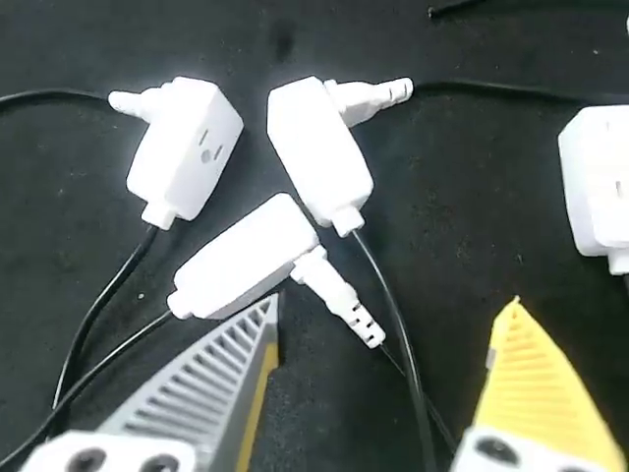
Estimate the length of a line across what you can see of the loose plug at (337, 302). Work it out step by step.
Actual span ≈ 3.9 cm
Endpoints: (303, 257), (372, 348)
Span in the image = √((372 - 303)² + (348 - 257)²) = 114 px
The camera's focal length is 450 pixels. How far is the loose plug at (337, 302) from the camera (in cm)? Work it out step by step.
Depth = focal length × actual span / span in the image = 450 × 3.9 / 114 = 15.4 cm
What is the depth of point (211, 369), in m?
0.09
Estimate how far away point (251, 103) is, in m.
0.19
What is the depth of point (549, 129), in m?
0.17
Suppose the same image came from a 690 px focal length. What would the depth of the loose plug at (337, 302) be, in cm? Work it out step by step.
Depth = focal length × actual span / span in the image = 690 × 3.9 / 114 = 23.6 cm
